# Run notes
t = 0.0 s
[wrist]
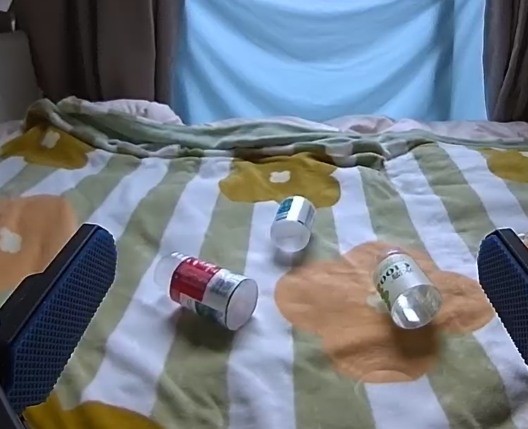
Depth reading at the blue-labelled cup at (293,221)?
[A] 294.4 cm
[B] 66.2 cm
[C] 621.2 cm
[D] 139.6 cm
B
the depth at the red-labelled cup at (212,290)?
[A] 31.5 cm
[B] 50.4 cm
B
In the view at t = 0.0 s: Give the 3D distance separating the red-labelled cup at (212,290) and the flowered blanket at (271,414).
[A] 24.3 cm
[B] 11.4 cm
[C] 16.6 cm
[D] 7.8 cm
C
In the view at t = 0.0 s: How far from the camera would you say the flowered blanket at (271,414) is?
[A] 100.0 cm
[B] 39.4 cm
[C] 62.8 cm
B
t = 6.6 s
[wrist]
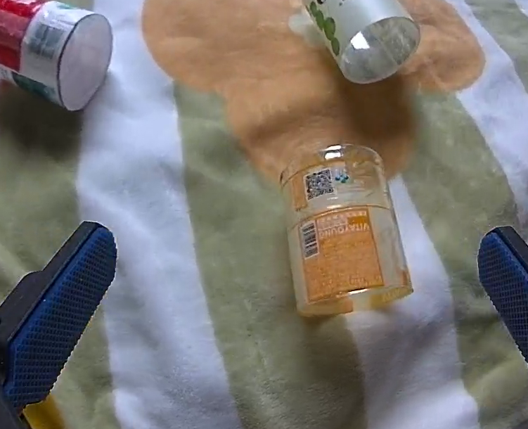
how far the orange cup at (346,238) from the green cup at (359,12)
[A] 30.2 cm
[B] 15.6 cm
B
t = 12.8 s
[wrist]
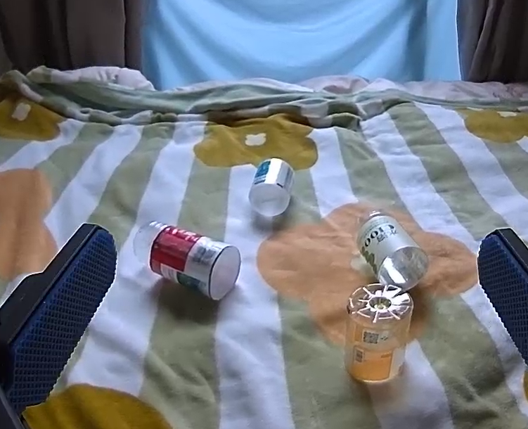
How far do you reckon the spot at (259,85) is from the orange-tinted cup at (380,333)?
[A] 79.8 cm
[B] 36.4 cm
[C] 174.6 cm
A
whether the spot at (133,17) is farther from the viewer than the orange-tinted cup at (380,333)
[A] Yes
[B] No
A
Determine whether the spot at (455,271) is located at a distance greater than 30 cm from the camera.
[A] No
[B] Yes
B
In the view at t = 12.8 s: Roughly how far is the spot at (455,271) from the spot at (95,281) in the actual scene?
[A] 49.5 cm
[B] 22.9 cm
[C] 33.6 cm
A
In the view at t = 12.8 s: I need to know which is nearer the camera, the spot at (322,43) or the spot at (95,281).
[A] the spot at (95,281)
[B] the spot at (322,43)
A
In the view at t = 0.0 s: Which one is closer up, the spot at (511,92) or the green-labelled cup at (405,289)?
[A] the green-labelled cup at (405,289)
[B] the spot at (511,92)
A
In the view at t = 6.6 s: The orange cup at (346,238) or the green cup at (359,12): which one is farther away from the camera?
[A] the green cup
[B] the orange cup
A
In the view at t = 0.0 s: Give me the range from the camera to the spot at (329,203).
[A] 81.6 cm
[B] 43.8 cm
A
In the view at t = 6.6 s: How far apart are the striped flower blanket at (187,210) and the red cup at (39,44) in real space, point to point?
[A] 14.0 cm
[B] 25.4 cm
A
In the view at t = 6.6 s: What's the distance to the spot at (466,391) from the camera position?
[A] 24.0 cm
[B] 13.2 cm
A
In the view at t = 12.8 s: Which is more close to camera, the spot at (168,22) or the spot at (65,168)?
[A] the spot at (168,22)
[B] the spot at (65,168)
B
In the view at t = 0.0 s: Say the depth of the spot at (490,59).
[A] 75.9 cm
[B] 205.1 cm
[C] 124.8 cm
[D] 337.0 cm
C
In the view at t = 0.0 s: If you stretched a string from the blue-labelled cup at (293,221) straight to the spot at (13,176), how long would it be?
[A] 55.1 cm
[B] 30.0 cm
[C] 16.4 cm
A
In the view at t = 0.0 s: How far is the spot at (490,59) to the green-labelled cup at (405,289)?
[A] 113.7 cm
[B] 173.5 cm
A
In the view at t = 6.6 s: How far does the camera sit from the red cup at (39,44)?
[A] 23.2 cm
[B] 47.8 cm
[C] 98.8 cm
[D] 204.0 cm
A
